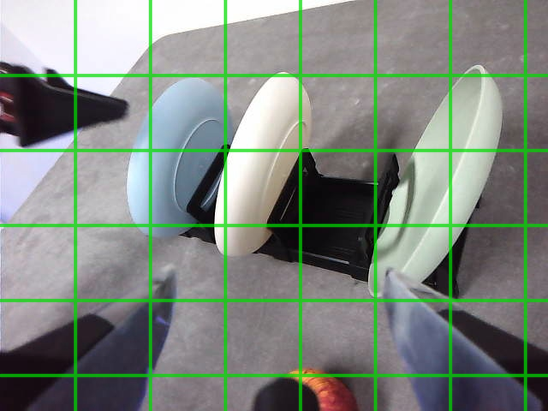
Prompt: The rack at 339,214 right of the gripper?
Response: Yes.

